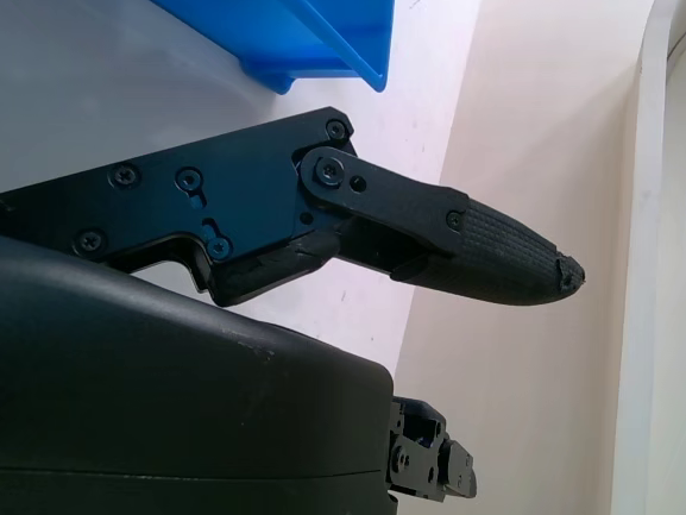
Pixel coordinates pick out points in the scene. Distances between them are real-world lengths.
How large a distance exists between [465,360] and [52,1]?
0.583 m

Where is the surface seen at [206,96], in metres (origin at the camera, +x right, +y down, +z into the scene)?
(-0.071, -0.083, 0.243)

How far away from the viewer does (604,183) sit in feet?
2.077

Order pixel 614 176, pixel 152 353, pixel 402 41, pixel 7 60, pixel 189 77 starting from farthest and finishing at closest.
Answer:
pixel 614 176 > pixel 402 41 > pixel 189 77 > pixel 7 60 > pixel 152 353

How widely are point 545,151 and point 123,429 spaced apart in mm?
730

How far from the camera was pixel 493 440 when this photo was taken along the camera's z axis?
58.9 centimetres

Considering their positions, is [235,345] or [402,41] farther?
[402,41]

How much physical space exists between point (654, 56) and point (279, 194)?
2.162 ft

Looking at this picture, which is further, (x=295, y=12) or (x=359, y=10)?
(x=359, y=10)

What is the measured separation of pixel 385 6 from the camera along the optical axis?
25.8cm

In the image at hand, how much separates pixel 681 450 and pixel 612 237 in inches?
10.80

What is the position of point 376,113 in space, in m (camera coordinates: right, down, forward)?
(0.029, -0.125, 0.404)

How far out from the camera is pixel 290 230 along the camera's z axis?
0.273 feet

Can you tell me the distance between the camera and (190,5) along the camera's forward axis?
8.15 inches

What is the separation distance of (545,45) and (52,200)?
2.731 ft

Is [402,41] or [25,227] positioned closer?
[25,227]

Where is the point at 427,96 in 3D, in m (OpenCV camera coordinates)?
(0.092, -0.174, 0.499)

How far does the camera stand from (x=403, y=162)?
46.3 centimetres

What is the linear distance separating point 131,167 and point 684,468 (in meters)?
0.707

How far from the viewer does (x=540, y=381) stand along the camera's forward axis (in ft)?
1.925

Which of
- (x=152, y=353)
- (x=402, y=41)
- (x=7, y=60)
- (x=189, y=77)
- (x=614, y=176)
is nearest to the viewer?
(x=152, y=353)

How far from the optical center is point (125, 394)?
57mm

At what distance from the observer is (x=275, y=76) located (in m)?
0.274
